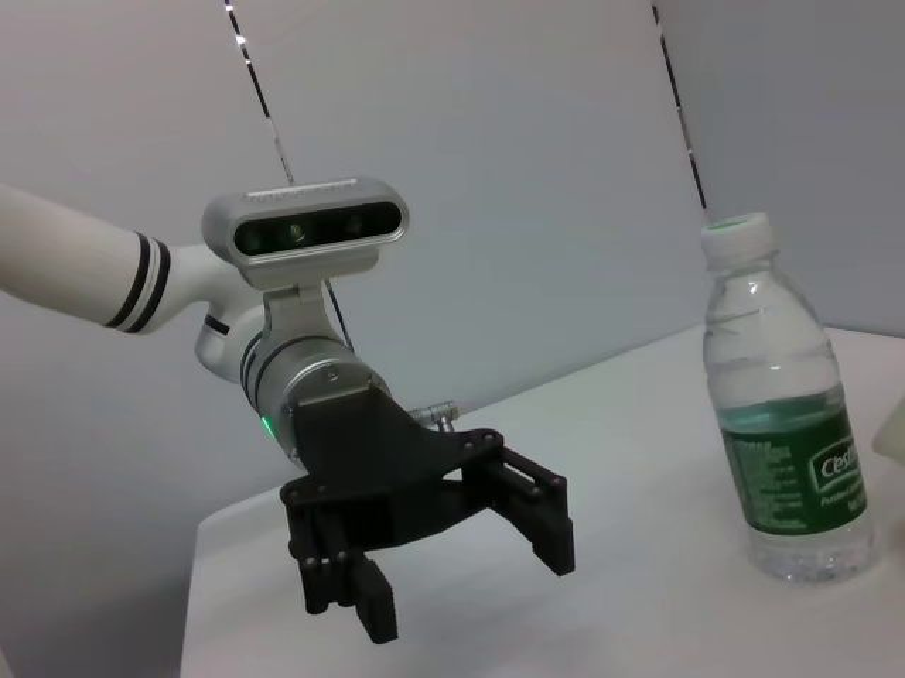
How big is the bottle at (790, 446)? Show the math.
Actual span ≈ 18.0 cm
Opposite edges: (733, 219), (824, 580)
Span in pixels = sqrt((824 - 733)^2 + (580 - 219)^2) = 372 px
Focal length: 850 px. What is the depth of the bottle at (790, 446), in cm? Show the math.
Depth = focal length * actual span / span in pixels = 850 * 18.0 / 372 = 41.1 cm
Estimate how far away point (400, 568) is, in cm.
58.4
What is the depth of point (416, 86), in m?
0.840
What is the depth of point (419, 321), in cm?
88.3
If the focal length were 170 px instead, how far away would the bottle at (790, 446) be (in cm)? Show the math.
Depth = focal length * actual span / span in pixels = 170 * 18.0 / 372 = 8.2 cm
